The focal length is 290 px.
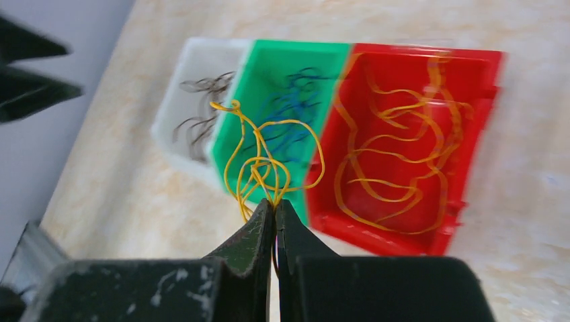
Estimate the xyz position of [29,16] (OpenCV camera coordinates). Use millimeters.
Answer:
(-501, -288, 565)

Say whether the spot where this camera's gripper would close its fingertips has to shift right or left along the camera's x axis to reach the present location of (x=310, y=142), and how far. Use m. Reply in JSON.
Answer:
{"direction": "right", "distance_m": 0.028}

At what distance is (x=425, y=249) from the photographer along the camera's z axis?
0.237 m

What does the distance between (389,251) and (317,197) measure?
0.253 feet

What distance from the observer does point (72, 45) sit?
630 mm

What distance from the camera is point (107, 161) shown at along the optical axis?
1.846ft

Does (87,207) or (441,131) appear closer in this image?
(441,131)

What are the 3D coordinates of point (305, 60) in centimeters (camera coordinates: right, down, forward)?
(2.2, -11.0, 31.2)

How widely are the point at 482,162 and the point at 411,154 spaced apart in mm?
61

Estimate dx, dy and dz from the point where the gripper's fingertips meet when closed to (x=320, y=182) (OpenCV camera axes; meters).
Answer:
(0.036, -0.003, 0.115)

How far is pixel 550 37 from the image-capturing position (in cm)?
26.2

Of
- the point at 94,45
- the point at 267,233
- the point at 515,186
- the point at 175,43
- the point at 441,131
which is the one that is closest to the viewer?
the point at 267,233

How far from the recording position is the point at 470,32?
0.973 ft

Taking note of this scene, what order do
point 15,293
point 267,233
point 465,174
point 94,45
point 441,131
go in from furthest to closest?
point 94,45 > point 15,293 > point 441,131 > point 465,174 > point 267,233

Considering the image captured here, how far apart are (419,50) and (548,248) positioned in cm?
19.0

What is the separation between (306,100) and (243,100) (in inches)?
3.05

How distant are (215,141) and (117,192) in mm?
311

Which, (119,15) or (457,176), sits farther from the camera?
(119,15)

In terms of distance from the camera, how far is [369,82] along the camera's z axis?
0.948 feet

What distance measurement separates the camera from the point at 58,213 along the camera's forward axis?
1.990 feet

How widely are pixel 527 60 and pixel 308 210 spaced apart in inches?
9.75

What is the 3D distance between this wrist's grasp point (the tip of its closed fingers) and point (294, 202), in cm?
15.1

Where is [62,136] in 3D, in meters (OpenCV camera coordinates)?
(-0.513, -0.061, 0.663)

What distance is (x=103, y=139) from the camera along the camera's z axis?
23.23 inches

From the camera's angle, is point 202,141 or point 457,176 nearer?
point 457,176

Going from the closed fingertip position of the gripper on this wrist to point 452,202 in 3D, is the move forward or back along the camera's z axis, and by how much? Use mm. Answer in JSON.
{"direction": "forward", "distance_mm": 53}

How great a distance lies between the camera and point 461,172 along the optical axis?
20.4cm
